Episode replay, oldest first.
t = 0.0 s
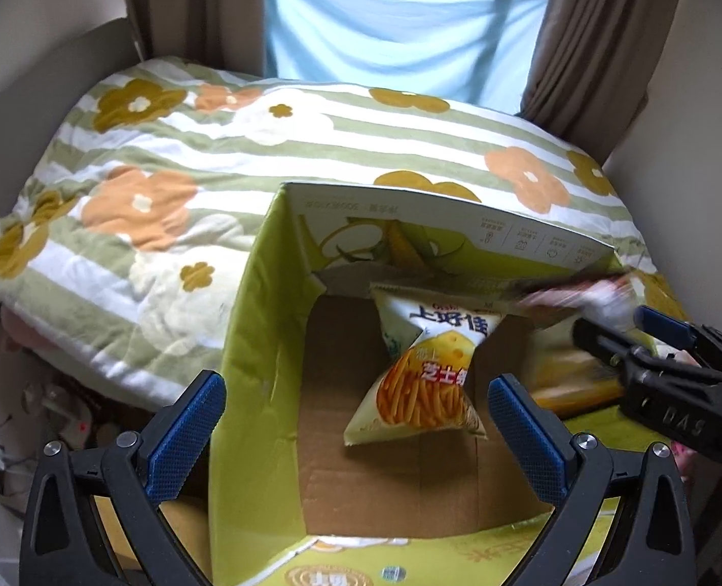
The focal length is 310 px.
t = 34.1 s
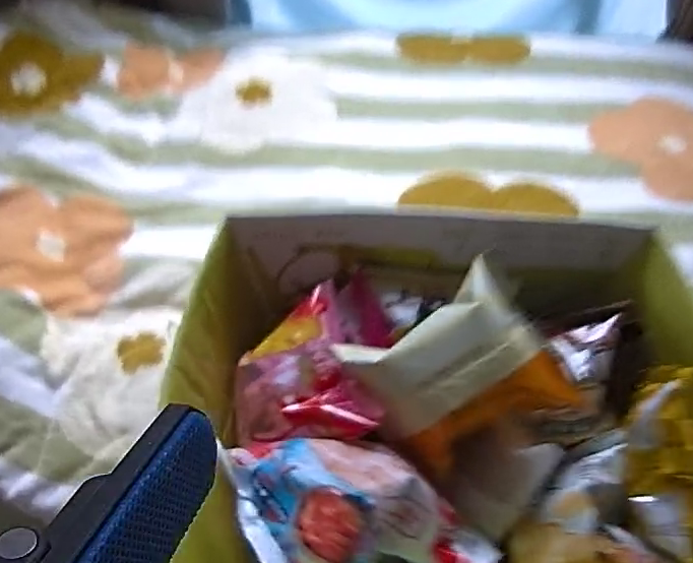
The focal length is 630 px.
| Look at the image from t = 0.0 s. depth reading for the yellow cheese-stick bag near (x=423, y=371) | 20.5 centimetres |
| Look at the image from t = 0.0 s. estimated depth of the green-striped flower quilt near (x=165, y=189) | 55.7 centimetres |
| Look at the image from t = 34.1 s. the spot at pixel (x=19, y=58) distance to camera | 108.6 centimetres |
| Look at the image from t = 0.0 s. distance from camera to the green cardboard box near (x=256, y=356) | 17.2 centimetres |
